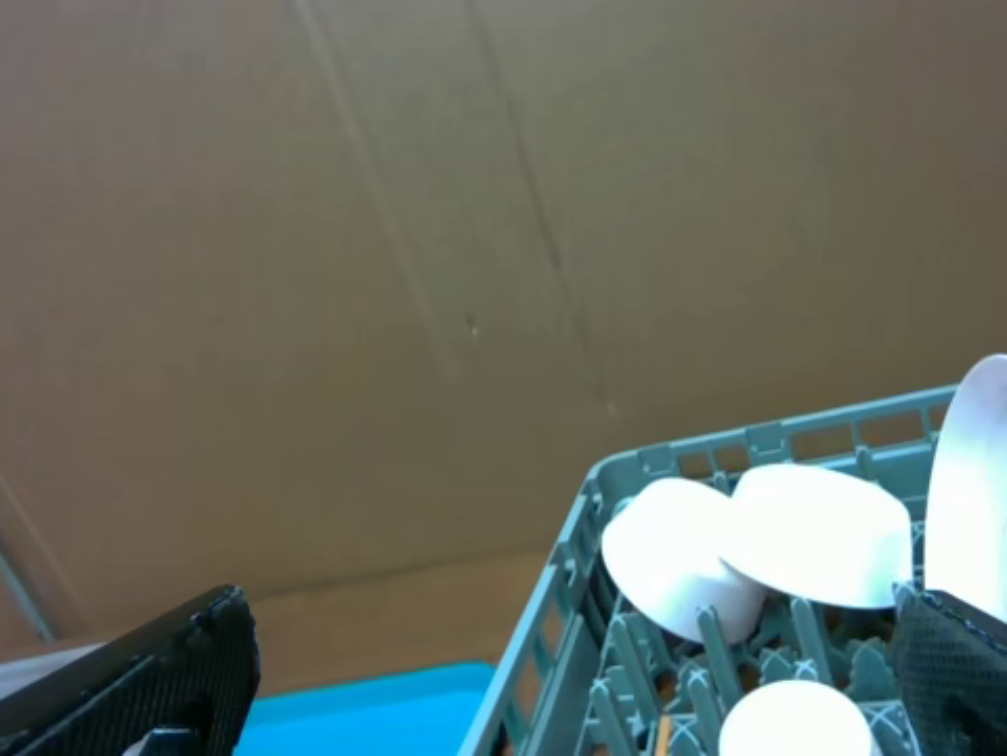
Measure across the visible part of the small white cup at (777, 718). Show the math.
Actual span ≈ 5.2 cm
Opposite edges: (726, 718), (865, 718)
Span in pixels = 865 - 726 = 139 px
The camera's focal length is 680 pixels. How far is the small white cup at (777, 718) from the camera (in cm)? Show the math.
Depth = focal length × actual span / span in pixels = 680 × 5.2 / 139 = 25.4 cm
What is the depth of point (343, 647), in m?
0.645
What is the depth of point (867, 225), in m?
0.549
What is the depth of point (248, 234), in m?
0.656
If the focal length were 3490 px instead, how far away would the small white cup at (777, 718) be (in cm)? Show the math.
Depth = focal length × actual span / span in pixels = 3490 × 5.2 / 139 = 130.6 cm
